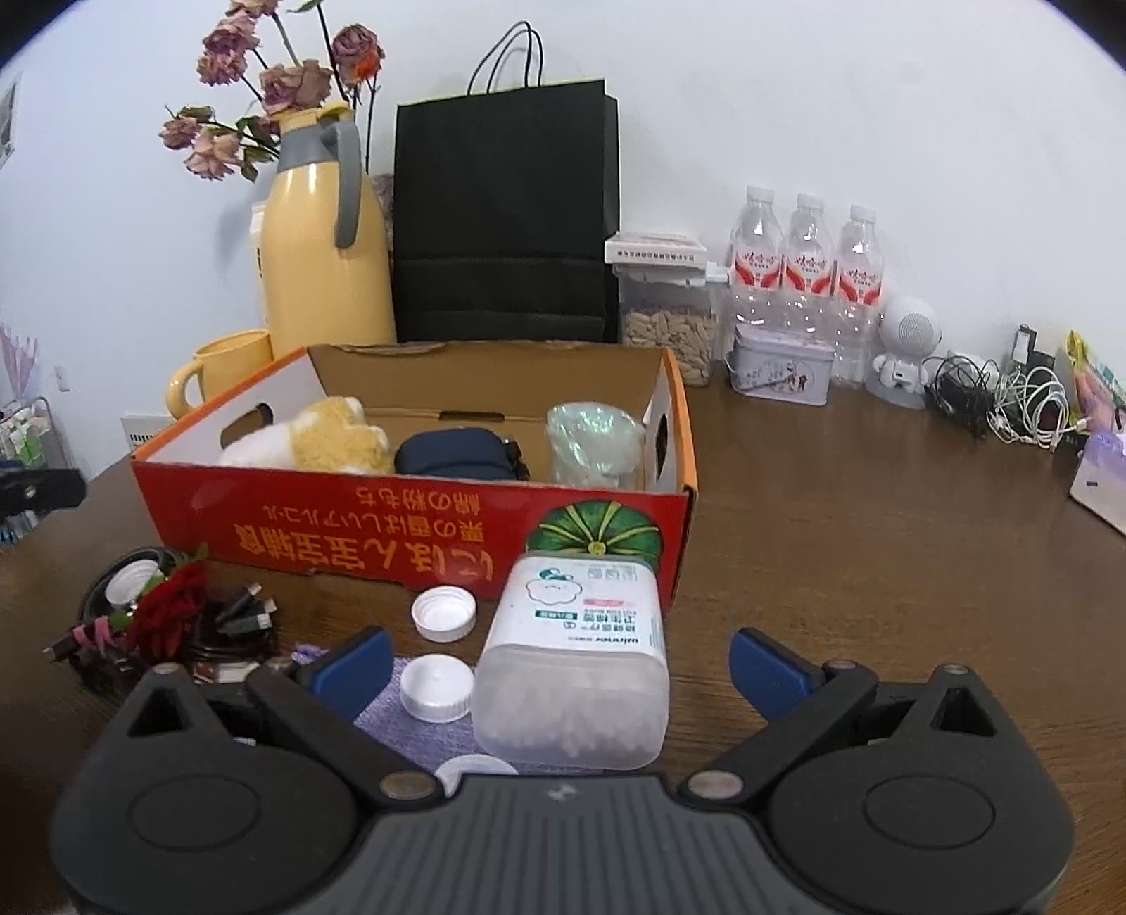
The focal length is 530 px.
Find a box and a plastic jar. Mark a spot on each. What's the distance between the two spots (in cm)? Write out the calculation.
Box: at (416, 532), depth ≈ 23.3 cm
Plastic jar: at (572, 671), depth ≈ 16.1 cm
Offset across the image ≈ 8.1 cm
Depth offset = 23.3 - 16.1 = 7.2 cm
Straight-line distance = √(offset across the image² + depth offset²) = √(8.1² + 7.2²) = 10.8 cm
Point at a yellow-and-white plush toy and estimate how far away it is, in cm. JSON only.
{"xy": [330, 436], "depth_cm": 29.4}
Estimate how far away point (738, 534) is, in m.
0.306
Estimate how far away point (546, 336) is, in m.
0.553
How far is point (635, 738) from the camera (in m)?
0.159
